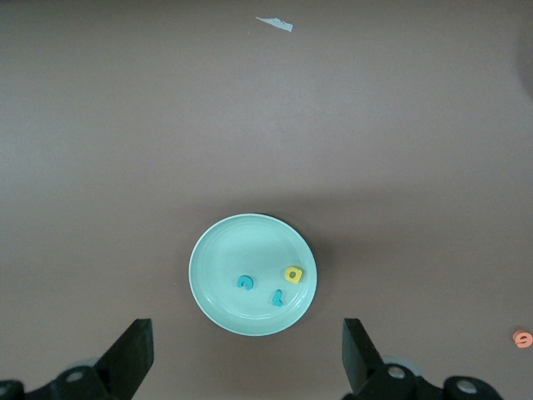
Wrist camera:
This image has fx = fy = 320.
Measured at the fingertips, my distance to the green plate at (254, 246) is 34cm.
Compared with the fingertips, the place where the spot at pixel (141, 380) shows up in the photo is lower.
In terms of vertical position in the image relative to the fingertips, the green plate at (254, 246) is further up.
